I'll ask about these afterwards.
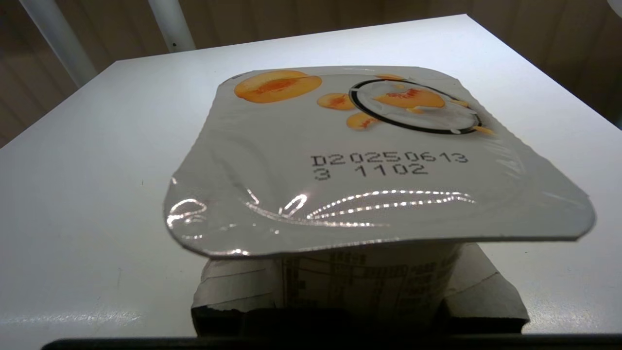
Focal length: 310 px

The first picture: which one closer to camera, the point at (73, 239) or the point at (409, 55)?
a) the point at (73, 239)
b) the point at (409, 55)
a)
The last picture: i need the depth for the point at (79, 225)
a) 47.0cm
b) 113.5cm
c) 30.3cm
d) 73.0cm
c)
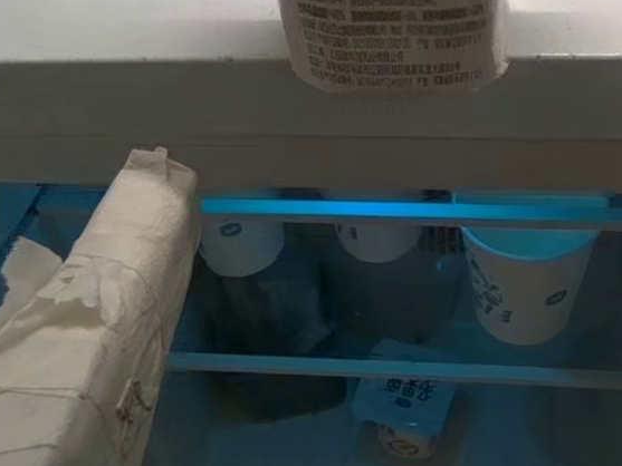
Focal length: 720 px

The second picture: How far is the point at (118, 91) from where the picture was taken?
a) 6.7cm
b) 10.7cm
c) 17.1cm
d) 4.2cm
c)
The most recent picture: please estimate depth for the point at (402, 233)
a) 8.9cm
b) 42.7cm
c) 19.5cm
b)
